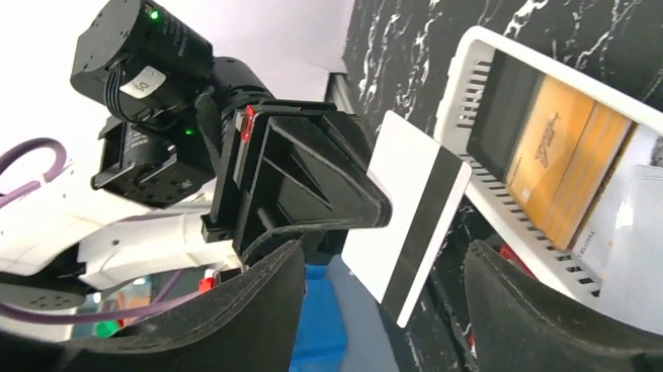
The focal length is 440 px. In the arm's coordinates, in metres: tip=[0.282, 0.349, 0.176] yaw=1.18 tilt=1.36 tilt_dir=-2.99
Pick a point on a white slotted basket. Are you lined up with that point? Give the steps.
White slotted basket: pixel (560, 271)
Where the gripper would land if it went straight down: (656, 242)
Offset right in the image ≈ -0.052 m
Offset up in the image ≈ -0.016 m
Image right, in the arm's axes = (cos(yaw), sin(yaw)) = (cos(1.18), sin(1.18)) = (0.381, 0.925)
Image up, in the arm's axes = (-sin(yaw), cos(yaw)) = (-0.925, 0.381)
Move = offset right × image right + offset up × image up = -0.052 × (0.381, 0.925) + (-0.016) × (-0.925, 0.381) = (-0.005, -0.054) m
New position = tip + move = (0.282, 0.349) + (-0.005, -0.054) = (0.277, 0.295) m
Length of the move = √((-0.005)² + (-0.054)²) = 0.054 m
Lined up (within 0.02 m)? 0.054 ≥ 0.02, so no
